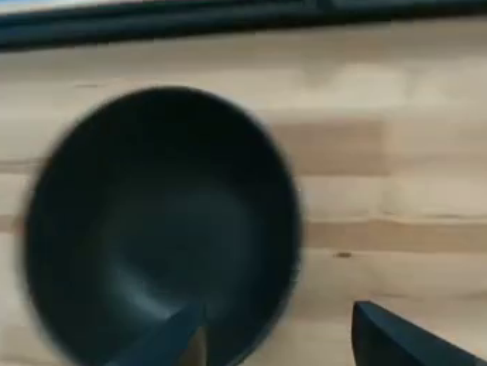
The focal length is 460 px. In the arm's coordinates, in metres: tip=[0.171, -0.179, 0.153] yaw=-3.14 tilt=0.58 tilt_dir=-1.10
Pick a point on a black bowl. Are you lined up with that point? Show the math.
Black bowl: at (158, 219)
Going straight down, the gripper lands at: (341, 317)
Offset right in the image ≈ -0.109 m
Offset up in the image ≈ 0.060 m
Image right, in the arm's axes = (cos(yaw), sin(yaw)) = (cos(-3.14), sin(-3.14)) = (-1.000, -0.002)
Image up, in the arm's axes = (-sin(yaw), cos(yaw)) = (0.002, -1.000)
Move = offset right × image right + offset up × image up = -0.109 × (-1.000, -0.002) + 0.060 × (0.002, -1.000) = (0.109, -0.060) m
Target = tip + move = (0.171, -0.179) + (0.109, -0.060) = (0.280, -0.239) m
Length of the move = √(0.109² + (-0.060)²) = 0.124 m
Lined up (within 0.02 m)? 0.124 ≥ 0.02, so no
